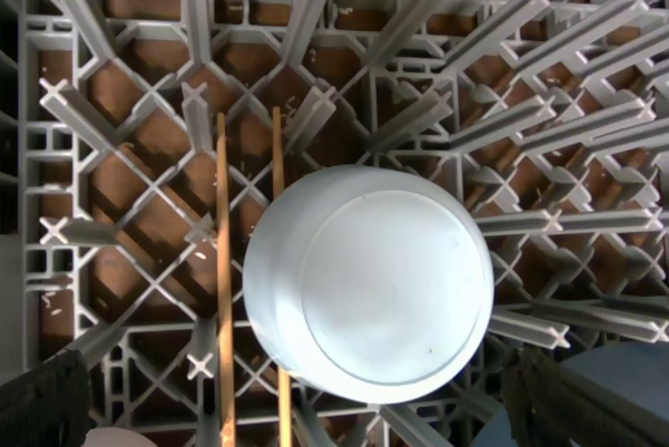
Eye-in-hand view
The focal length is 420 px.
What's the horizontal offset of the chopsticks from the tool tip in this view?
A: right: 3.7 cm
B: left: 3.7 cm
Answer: B
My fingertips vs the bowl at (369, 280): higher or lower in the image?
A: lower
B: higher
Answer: A
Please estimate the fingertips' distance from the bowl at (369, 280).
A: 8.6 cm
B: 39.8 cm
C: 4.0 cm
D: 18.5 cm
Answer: A
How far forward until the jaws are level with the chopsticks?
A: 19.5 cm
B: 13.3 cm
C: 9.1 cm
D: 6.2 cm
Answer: B
